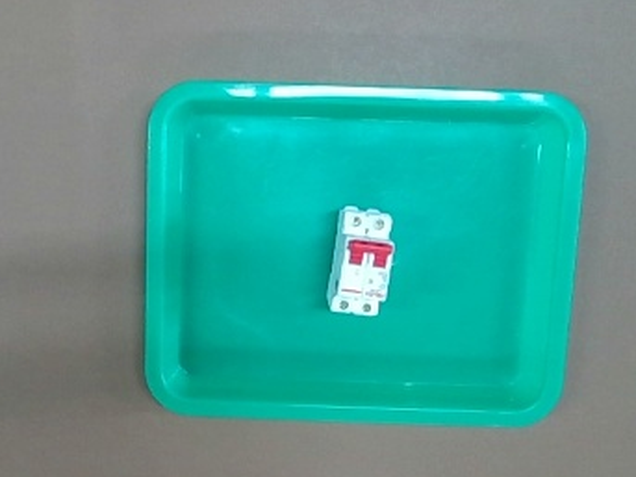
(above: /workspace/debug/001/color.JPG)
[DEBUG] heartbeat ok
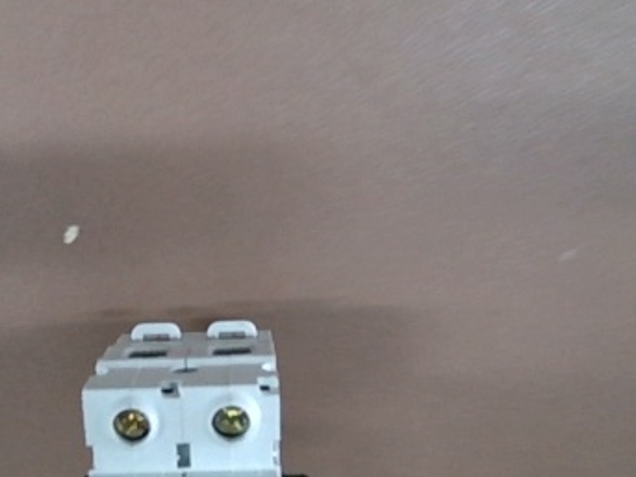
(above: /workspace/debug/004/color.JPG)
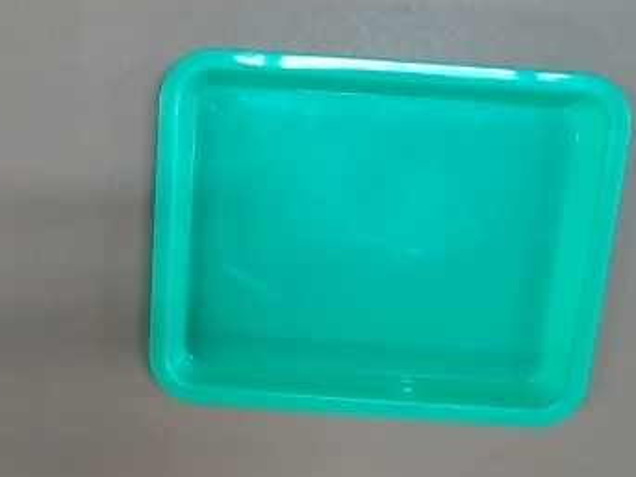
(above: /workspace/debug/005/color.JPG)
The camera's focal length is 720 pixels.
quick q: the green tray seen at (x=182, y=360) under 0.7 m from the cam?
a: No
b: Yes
b
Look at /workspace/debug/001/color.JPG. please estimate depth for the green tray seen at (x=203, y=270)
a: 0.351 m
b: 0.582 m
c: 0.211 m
b
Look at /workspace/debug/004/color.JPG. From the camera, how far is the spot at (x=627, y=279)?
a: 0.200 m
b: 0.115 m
a
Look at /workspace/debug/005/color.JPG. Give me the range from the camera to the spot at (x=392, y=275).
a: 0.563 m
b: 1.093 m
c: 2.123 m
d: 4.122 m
a
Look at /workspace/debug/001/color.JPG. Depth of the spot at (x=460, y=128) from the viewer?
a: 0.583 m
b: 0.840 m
a
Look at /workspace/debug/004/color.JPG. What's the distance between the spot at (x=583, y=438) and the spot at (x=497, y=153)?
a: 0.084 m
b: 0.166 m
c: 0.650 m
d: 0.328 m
a
